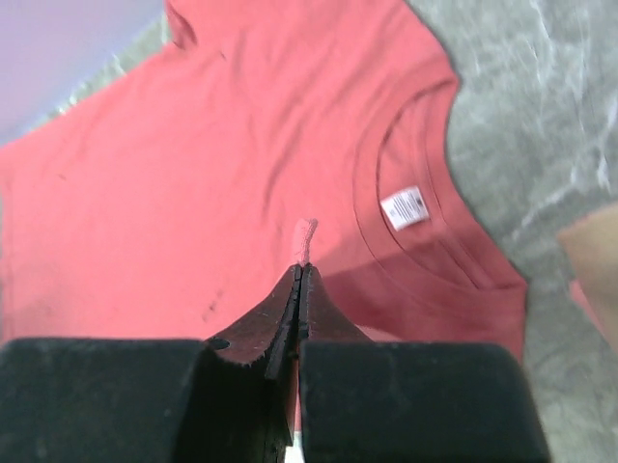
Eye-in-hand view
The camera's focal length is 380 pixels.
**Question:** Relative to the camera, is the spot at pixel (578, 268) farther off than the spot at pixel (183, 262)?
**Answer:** no

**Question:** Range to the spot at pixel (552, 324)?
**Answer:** That's 25.0 cm.

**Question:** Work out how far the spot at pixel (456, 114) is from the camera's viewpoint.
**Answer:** About 29.2 cm.

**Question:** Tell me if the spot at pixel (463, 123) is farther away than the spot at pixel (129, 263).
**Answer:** no

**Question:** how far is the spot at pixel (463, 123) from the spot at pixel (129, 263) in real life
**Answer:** 37.2 cm or so.

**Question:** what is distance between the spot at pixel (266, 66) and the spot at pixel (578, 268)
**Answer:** roughly 31.9 cm

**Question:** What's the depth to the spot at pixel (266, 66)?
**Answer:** 37.4 cm, roughly.

